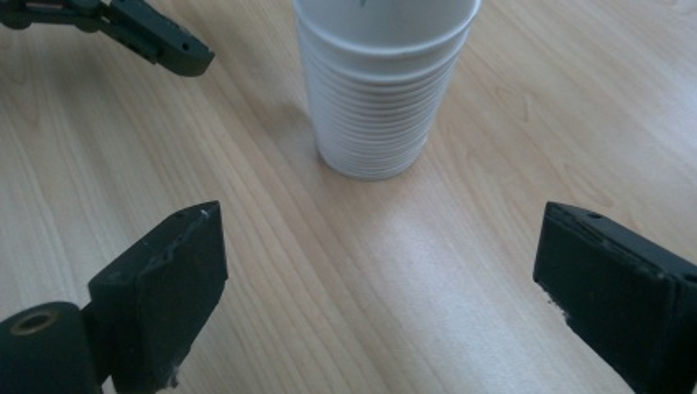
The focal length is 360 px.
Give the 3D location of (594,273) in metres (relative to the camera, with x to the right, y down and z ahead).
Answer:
(0.051, 0.016, 0.073)

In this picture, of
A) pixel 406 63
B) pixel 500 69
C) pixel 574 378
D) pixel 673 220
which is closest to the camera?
pixel 406 63

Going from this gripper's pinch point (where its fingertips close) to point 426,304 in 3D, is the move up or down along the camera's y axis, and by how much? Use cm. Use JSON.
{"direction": "down", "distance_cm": 5.4}

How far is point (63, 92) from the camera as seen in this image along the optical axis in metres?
0.252

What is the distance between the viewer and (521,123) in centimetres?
23.9

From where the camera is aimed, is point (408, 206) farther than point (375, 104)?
Yes

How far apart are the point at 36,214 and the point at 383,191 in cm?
21.6

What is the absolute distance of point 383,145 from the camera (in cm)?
18.2

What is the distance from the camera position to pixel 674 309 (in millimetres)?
59

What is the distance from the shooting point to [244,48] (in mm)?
264

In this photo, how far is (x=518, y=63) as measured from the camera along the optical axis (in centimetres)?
25.7

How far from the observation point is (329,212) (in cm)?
21.9

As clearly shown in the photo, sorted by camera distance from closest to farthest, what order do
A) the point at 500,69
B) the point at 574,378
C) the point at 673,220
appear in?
the point at 574,378, the point at 673,220, the point at 500,69

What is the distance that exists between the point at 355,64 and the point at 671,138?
234 millimetres

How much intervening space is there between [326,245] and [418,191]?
0.217ft

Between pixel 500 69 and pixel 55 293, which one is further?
pixel 500 69

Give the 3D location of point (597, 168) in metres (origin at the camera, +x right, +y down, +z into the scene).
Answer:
(0.160, -0.018, 0.227)

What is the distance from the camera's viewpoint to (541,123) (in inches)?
9.40

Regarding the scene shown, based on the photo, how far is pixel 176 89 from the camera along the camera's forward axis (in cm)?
25.2

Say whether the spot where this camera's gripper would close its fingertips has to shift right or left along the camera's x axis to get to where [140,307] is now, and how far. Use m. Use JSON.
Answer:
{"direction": "left", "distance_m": 0.044}

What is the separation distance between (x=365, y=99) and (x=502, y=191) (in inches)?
4.84

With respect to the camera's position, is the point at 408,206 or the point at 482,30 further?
the point at 482,30

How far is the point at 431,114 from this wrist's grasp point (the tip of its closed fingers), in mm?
85

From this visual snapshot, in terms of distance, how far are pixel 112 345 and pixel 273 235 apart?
153 mm

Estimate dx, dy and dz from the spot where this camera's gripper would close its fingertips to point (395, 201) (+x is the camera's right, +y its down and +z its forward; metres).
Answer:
(0.020, -0.004, 0.108)

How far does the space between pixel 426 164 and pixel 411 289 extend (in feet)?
0.260

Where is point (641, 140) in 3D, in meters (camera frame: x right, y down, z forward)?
(0.194, -0.037, 0.233)
